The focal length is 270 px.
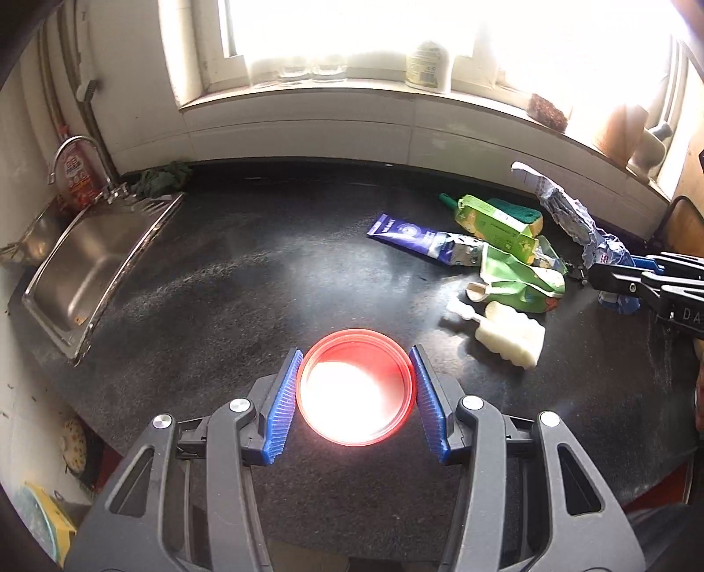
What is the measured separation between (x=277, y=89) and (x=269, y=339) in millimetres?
384

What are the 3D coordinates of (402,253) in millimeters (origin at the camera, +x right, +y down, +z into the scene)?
(65, -43, 354)

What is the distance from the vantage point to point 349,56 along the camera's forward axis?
34.4cm

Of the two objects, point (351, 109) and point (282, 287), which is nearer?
point (282, 287)

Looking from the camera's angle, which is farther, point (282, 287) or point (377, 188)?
point (377, 188)

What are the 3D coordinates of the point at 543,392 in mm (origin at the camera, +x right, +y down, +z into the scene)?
(214, 121, 231)

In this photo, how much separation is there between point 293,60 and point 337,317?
0.432 metres

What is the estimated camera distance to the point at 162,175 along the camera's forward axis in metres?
0.441

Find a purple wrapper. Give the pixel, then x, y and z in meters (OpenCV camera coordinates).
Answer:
(418, 240), at (0.088, -0.060, 0.353)

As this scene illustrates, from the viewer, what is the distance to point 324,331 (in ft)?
0.931

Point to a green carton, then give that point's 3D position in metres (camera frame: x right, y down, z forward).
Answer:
(497, 220), at (0.189, -0.085, 0.311)

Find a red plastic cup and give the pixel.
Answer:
[355, 387]

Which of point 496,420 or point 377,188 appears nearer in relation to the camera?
point 496,420

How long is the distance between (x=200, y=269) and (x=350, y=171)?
0.957 ft

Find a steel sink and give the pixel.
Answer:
(84, 269)

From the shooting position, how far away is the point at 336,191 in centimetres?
44.2

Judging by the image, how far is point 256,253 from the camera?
35.2cm

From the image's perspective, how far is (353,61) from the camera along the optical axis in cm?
35.2

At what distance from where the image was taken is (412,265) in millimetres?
340

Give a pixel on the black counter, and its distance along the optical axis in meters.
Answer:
(220,286), 0.318 meters

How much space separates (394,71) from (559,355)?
50.5 cm

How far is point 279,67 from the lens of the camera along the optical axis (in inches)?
13.45
